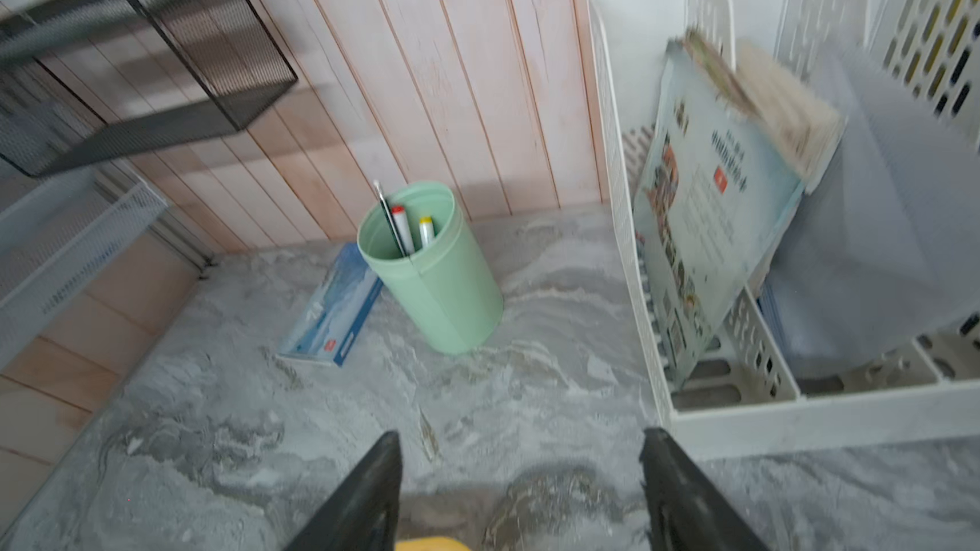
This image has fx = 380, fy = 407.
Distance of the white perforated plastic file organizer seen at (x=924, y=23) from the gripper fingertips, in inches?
16.3 inches

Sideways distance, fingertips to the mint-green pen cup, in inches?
Left: 3.5 inches

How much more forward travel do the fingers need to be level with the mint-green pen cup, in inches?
10.0 inches

